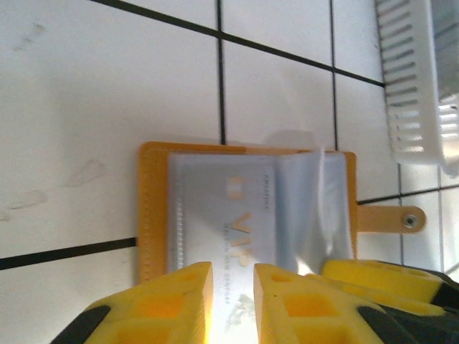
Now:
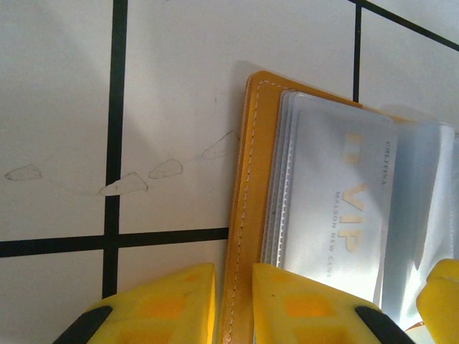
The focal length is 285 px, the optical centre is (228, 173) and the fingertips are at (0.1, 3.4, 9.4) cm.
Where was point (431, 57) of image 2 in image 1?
[296, 76]
